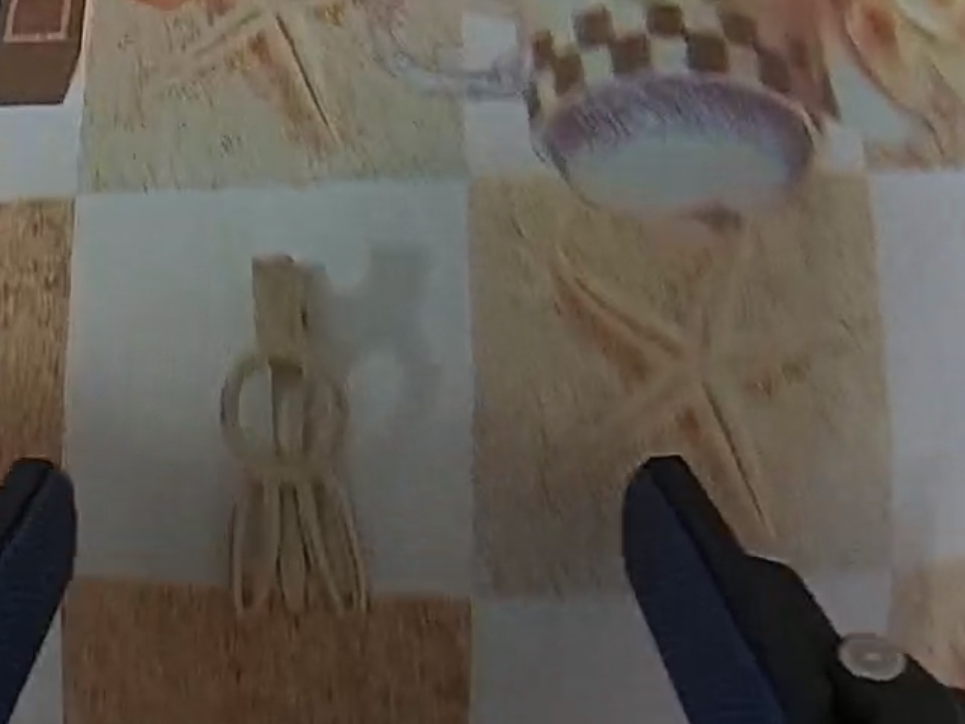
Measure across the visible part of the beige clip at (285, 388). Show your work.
Physical size ≈ 5.5 cm
Opposite edges: (276, 256), (301, 610)
Apparent size = √((301 − 276)² + (610 − 256)²) = 355 px
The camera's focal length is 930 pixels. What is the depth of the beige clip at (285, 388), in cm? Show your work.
Depth = focal length × physical size ÷ apparent size = 930 × 5.5 ÷ 355 = 14.4 cm
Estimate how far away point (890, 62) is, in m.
0.136
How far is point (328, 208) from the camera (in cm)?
14.6
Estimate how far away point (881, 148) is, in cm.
13.3
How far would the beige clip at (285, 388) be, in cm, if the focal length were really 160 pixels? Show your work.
Depth = focal length × physical size ÷ apparent size = 160 × 5.5 ÷ 355 = 2.5 cm
